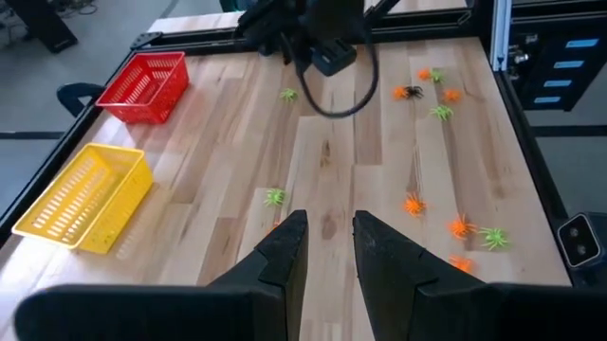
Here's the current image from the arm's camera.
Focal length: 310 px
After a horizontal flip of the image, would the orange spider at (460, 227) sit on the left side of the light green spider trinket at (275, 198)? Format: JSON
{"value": "yes"}
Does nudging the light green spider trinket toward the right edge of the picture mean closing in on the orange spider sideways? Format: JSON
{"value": "yes"}
